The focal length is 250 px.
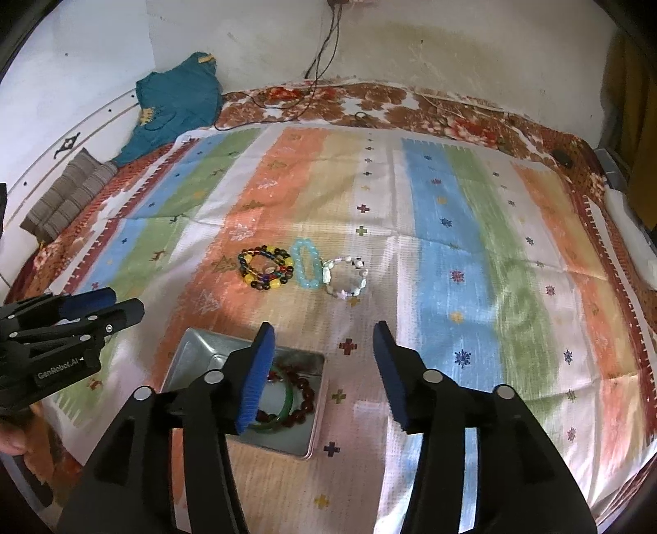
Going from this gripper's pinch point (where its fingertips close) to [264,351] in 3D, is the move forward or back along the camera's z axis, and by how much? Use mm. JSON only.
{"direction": "back", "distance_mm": 29}

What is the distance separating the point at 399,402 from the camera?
0.244 ft

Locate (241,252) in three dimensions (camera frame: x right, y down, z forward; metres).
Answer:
(-0.128, -0.024, 0.360)

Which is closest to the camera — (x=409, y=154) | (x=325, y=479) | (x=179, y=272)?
(x=325, y=479)

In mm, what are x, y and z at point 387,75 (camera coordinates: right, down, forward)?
(220, -716, 716)

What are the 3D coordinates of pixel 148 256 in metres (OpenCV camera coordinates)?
(-0.312, -0.021, 0.358)

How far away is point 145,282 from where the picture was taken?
32.3 centimetres

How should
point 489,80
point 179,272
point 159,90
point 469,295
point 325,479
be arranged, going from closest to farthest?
1. point 325,479
2. point 469,295
3. point 179,272
4. point 489,80
5. point 159,90

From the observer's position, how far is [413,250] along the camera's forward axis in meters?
0.34

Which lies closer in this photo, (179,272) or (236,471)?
(236,471)

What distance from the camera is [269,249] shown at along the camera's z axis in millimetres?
364

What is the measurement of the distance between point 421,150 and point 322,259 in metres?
0.42

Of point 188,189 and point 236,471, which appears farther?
point 188,189

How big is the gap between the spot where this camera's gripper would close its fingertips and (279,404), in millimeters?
152

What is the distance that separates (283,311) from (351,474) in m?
0.20

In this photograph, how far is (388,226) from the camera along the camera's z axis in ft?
1.23

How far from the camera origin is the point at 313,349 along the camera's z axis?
27.0cm

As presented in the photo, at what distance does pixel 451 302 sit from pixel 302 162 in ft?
1.32

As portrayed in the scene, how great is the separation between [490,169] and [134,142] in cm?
114.6

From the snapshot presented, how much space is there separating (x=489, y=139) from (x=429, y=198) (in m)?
0.46

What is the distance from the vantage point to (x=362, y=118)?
2.170ft

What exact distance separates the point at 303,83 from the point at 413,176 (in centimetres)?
68.6

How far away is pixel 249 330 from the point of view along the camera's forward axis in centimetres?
28.5

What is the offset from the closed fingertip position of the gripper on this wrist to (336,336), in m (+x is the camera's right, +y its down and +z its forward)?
(0.009, 0.039, 0.148)

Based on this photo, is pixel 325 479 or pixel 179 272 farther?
pixel 179 272

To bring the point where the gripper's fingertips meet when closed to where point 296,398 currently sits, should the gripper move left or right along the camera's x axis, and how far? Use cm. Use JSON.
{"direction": "left", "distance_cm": 3.3}

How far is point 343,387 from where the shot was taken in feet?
0.78
